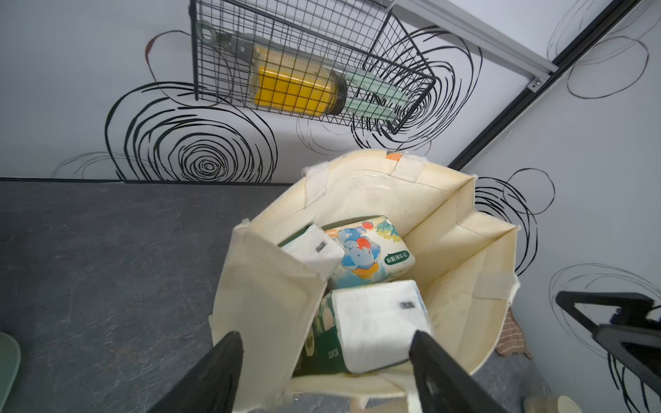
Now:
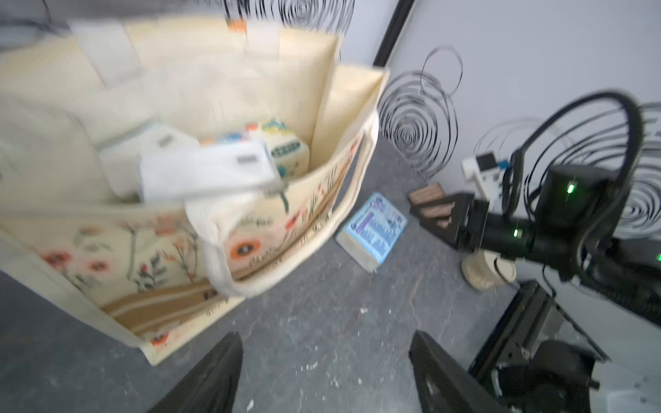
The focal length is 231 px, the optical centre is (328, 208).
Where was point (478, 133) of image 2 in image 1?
[562, 262]
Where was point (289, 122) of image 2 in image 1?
[394, 221]
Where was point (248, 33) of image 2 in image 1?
[399, 162]
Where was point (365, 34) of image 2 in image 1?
[457, 136]
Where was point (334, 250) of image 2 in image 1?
hidden
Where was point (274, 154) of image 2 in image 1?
[386, 261]
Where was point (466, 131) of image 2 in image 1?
[547, 255]
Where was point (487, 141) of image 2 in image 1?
[571, 274]
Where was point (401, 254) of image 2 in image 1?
hidden
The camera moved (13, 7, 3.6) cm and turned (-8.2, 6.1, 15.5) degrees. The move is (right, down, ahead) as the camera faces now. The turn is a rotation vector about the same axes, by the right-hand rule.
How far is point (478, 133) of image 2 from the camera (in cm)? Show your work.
Same point in image 1: (562, 262)
Lens distortion: small
Without the rotation = (562, 262) rotated by (8.2, -6.1, -15.5) degrees = (517, 170)
Parallax in x = 517 − 478 = 39 px
Pixels from centre = 517 − 328 = 189 px
Depth = (focal length × move right − pixels from centre × move ahead) ÷ parallax = (231 × 13 − 189 × 3.6) ÷ 39 = (3003 − 680.4) ÷ 39 = 2322.6 ÷ 39 = 59.6 cm
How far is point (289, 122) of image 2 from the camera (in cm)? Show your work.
Same point in image 1: (394, 221)
Lens distortion: small
Without the rotation = (394, 221) rotated by (8.2, -6.1, -15.5) degrees = (365, 174)
Parallax in x = 365 − 289 = 76 px
Pixels from centre = 365 − 328 = 37 px
Depth = (focal length × move right − pixels from centre × move ahead) ÷ parallax = (231 × 13 − 37 × 3.6) ÷ 76 = (3003 − 133.2) ÷ 76 = 2869.8 ÷ 76 = 37.8 cm
